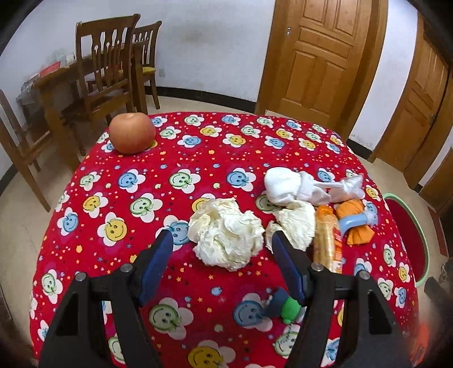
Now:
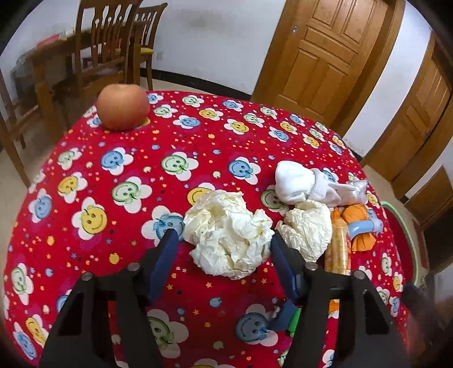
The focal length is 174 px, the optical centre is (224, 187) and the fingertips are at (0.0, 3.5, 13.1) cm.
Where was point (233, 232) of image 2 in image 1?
[226, 230]
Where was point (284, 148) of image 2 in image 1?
[279, 155]
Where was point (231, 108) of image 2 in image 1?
[229, 123]
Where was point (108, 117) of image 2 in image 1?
[120, 143]
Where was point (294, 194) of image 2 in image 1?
[281, 197]
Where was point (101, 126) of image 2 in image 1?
[114, 150]
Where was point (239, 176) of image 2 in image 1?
[236, 185]
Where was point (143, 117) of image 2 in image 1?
[151, 140]
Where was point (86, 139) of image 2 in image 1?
[102, 163]
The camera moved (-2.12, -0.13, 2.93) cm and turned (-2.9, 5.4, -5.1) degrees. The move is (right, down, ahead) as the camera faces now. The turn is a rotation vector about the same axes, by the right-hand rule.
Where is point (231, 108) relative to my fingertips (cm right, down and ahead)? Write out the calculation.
Match in image 1: (229, 123)
Lens distortion: small
Without the rotation = (229, 123) rotated by (2.9, -5.4, 5.1) degrees = (219, 113)
Parallax in x = 219 − 231 = -12 px
Pixels from centre = 219 − 224 = -5 px
Depth = (focal length × move right − pixels from centre × move ahead) ÷ parallax = (174 × (-2.12) − (-5) × 2.93) ÷ (-12) = (-368.88 − (-14.65)) ÷ (-12) = -354.23 ÷ (-12) = 29.5 cm
Right of the camera ≈ 1.2 cm
Down from the camera ≈ -14.5 cm
From the fingertips = (right, down, depth) − fingertips = (1.2, -14.5, 29.5) − (0.0, 3.5, 13.1) = (1.2, -18.0, 16.4) cm
If I closed now, would that point be between the fingertips? no
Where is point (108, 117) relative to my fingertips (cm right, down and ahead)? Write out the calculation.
Match in image 1: (120, 143)
Lens distortion: too large to triangulate
Depth by eye ≈ 17.2 cm
Right of the camera ≈ -14.7 cm
Down from the camera ≈ -8.9 cm
From the fingertips = (right, down, depth) − fingertips = (-14.7, -8.9, 17.2) − (0.0, 3.5, 13.1) = (-14.7, -12.4, 4.1) cm
If I closed now, would that point be between the fingertips? no
